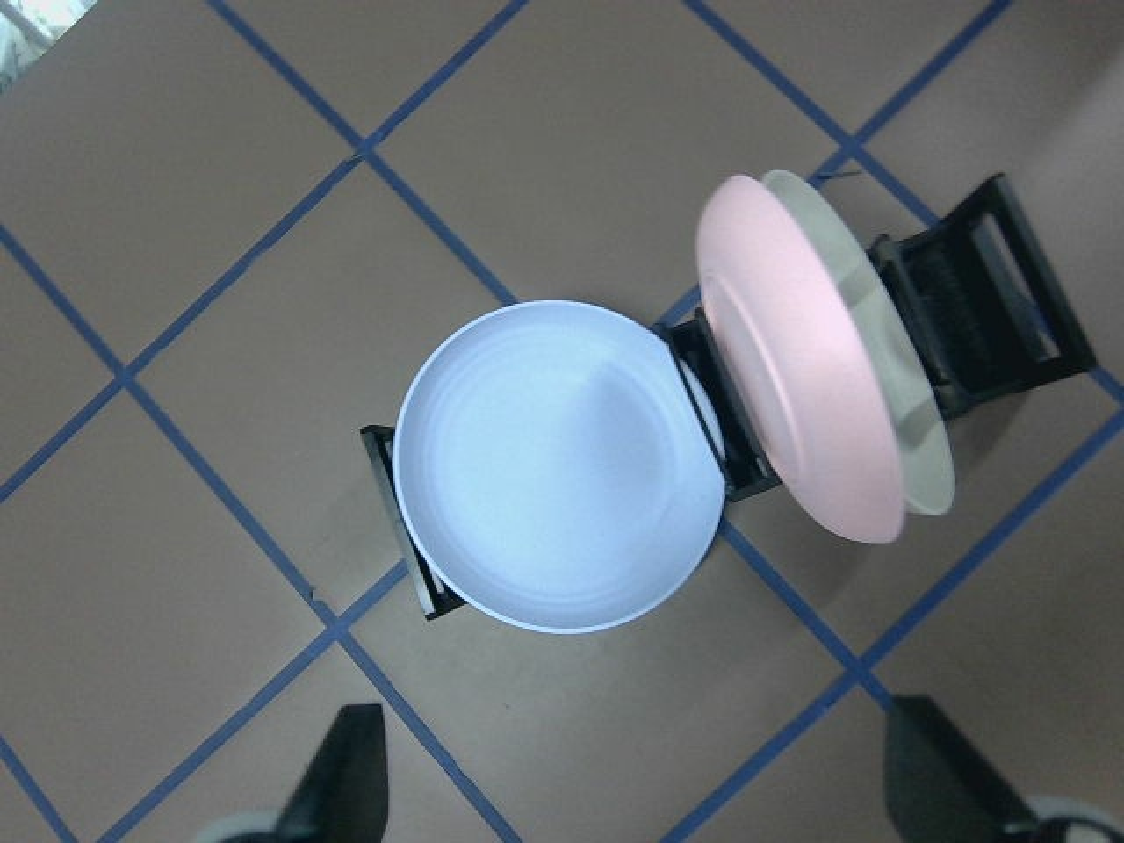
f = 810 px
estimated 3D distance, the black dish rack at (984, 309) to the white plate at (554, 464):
11 inches
